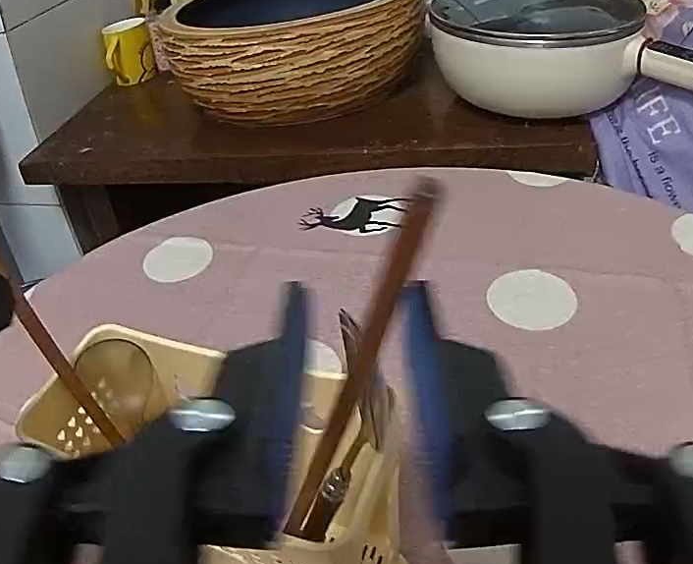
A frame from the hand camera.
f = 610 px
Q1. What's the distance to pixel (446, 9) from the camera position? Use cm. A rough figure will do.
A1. Approximately 69 centimetres.

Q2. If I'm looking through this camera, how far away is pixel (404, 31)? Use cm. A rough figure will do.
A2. The camera is 72 centimetres from pixel (404, 31).

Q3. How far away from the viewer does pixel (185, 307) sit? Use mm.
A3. It's 510 millimetres away.

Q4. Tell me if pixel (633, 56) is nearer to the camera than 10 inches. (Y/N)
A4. N

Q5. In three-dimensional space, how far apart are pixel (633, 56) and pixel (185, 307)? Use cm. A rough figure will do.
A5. Around 55 centimetres, point to point.

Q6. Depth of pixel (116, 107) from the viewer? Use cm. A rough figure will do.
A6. Pixel (116, 107) sits about 92 centimetres away.

